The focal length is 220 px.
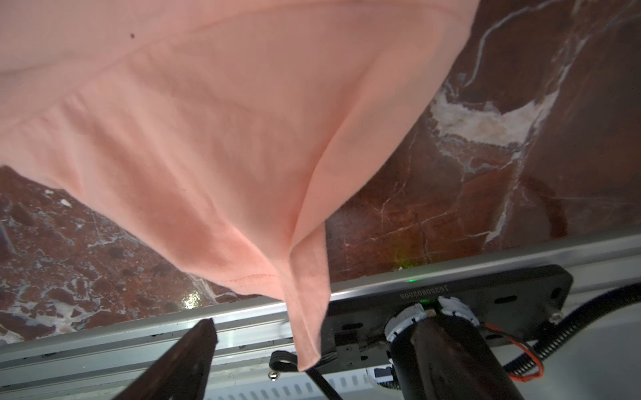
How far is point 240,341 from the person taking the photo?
0.187 m

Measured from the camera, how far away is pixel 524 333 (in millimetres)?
179

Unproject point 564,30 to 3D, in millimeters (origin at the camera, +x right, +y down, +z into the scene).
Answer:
(112, -71, 101)

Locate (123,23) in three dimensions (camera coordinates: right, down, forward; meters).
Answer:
(-0.077, -0.068, 0.092)

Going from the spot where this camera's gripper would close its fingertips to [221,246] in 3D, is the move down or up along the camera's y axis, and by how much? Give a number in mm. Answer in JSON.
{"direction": "up", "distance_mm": 25}

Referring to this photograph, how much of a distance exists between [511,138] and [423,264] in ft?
0.288

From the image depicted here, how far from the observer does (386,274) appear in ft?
0.531

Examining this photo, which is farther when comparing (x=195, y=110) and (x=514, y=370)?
(x=514, y=370)

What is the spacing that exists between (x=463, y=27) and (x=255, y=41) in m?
0.090

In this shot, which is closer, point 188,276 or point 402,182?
point 402,182

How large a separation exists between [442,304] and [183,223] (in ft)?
0.554

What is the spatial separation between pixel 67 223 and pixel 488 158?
248 mm

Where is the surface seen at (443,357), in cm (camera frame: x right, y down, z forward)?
(4.3, 4.7, 7.3)

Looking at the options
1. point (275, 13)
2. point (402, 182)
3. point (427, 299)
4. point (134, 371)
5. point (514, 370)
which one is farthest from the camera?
point (134, 371)

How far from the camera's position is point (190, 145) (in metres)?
0.106

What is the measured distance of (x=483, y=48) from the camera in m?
0.103

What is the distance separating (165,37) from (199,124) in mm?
33

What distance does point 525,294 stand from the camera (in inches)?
6.25

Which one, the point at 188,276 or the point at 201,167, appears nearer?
the point at 201,167

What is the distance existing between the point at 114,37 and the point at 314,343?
0.182 metres

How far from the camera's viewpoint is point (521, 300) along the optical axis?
16.2 centimetres

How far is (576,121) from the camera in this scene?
4.65 inches

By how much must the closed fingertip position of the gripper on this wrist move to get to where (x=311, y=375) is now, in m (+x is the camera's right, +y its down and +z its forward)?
(0.000, 0.090, 0.101)

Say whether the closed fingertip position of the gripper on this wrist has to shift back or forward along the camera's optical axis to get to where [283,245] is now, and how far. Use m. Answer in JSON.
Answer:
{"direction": "forward", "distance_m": 0.035}

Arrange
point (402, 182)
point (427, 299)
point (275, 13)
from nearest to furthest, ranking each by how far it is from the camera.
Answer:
1. point (275, 13)
2. point (402, 182)
3. point (427, 299)

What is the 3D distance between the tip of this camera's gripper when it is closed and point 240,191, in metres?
0.070

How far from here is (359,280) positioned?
16.4 centimetres
